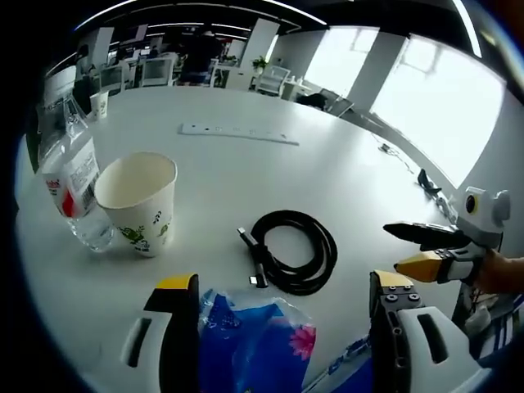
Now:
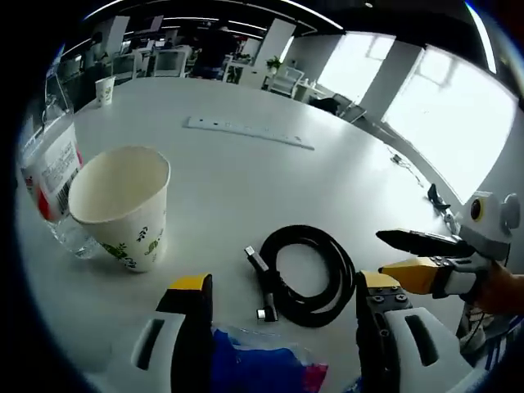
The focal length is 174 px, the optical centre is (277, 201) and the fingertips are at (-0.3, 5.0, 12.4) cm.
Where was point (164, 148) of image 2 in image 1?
[163, 154]
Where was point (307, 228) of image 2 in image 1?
[292, 213]
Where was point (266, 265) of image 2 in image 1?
[256, 240]
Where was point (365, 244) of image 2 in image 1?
[355, 227]
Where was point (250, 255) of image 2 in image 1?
[242, 233]
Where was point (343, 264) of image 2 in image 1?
[326, 242]
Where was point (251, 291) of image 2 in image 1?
[244, 263]
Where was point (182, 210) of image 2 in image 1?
[186, 203]
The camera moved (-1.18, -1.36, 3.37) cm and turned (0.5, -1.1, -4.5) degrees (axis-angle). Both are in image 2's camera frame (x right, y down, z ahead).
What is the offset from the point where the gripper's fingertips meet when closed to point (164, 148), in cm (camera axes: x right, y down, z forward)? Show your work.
Match in image 1: (163, 154)
Lens distortion: too large to triangulate
Estimated depth ≈ 21.3 cm
Right of the camera ≈ -17.3 cm
Down from the camera ≈ -8.1 cm
Offset = (right, down, depth) - fingertips = (-17.3, -8.1, 21.3) - (-0.3, 5.0, 12.4) = (-17.0, -13.1, 8.9) cm
If I closed now, would that point be between the fingertips? no
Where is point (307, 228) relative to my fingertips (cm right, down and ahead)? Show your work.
Match in image 1: (292, 213)
Lens distortion: small
Without the rotation = (292, 213) rotated by (-0.5, 1.1, 4.5) degrees = (294, 216)
Parallax in x = 294 - 307 = -13 px
Pixels from centre = 294 - 277 = 17 px
Depth = (focal length * move right - pixels from centre * move ahead) / parallax = (174 * (-1.18) - 17 * 3.37) / (-13) = (-205.32 - 57.29) / (-13) = -262.61 / (-13) = 20.2 cm
Right of the camera = (x - centre x) * depth / focal length = (307 - 277) * 20.2 / 174 = 3.5 cm
Down from the camera = (y - centre y) * depth / focal length = (228 - 201) * 20.2 / 174 = 3.1 cm
Offset = (right, down, depth) - fingertips = (3.5, 3.1, 20.2) - (-0.3, 5.0, 12.4) = (3.8, -1.9, 7.8) cm
If I closed now, would that point be between the fingertips? no
